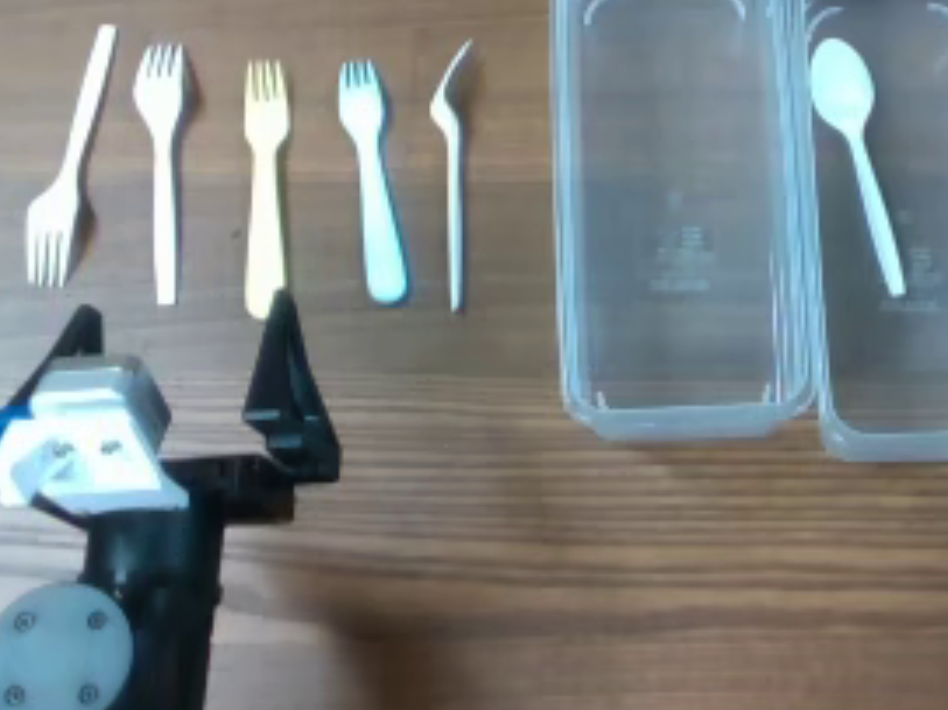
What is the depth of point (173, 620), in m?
0.670
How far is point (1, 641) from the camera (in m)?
0.590
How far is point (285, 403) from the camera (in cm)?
68.5
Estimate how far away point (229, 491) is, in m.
0.686
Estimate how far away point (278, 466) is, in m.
0.725
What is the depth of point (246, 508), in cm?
71.2
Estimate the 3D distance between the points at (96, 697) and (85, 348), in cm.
22.0
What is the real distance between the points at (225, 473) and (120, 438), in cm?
5.2
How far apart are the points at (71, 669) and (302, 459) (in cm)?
15.2
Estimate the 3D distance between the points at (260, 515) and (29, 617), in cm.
14.1
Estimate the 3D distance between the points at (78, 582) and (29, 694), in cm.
4.3
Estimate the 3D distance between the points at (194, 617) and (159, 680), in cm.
5.6
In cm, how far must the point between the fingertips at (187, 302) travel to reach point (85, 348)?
5.4
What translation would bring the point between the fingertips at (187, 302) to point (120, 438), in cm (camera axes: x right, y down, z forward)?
-1.1, 5.8, -6.0
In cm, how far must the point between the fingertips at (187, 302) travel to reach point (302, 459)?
10.1
